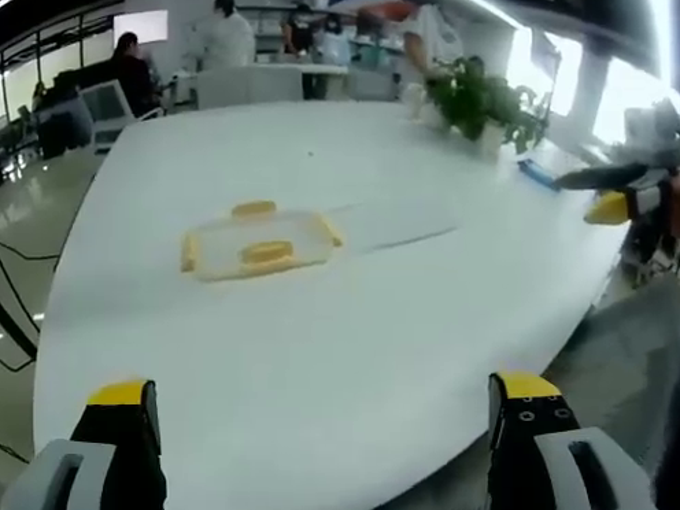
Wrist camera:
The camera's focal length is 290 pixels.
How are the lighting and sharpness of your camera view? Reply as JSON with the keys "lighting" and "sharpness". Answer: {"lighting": "bright", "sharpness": "somewhat blurry"}
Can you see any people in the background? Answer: Yes, several people.
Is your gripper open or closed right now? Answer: Open.
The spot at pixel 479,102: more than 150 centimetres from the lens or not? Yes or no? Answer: no
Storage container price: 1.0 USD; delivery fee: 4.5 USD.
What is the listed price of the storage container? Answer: The storage container is listed at 1.0 USD.
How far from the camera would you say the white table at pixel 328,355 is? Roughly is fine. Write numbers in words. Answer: twenty-six centimetres
